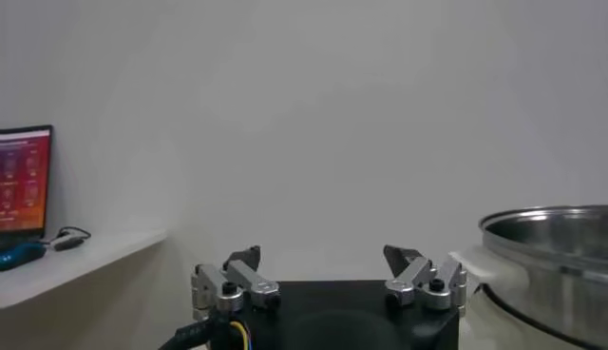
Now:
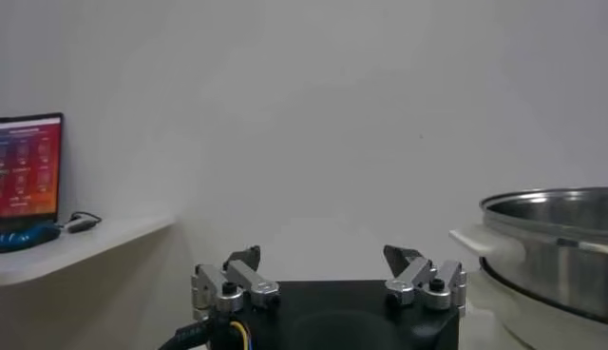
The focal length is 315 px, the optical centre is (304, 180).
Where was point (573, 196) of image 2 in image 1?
[575, 214]
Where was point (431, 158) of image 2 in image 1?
[429, 172]
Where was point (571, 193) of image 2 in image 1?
[573, 211]
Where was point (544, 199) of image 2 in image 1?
[545, 216]
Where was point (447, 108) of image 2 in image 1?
[444, 122]
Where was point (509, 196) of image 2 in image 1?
[509, 214]
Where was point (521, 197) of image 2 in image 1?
[521, 215]
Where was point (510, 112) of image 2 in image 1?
[508, 126]
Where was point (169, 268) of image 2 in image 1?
[161, 284]
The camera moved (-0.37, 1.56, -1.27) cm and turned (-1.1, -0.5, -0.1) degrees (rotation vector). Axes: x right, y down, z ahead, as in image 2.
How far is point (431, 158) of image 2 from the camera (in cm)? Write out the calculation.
Match in image 1: (429, 172)
Lens distortion: small
Corrected for the turn = (429, 172) rotated by (1.1, 0.5, 0.1) degrees = (432, 166)
Disparity in y = 166 - 158 = 8 px, too small to triangulate
Depth by eye ≈ 62.5 cm
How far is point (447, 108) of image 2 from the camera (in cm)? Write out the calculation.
Match in image 1: (444, 122)
Lens distortion: small
Corrected for the turn = (444, 122) rotated by (1.1, 0.5, 0.1) degrees = (448, 116)
Disparity in y = 116 - 108 = 8 px, too small to triangulate
Depth by eye ≈ 61.7 cm
